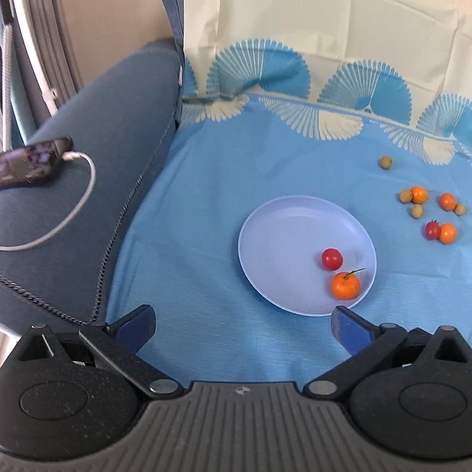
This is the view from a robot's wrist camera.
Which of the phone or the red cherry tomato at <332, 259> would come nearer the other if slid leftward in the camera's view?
The red cherry tomato
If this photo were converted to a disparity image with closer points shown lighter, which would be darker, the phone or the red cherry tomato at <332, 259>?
The red cherry tomato
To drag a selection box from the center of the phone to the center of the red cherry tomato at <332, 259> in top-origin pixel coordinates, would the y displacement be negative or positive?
Positive
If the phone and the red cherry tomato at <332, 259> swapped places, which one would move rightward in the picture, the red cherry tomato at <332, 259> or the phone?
The phone
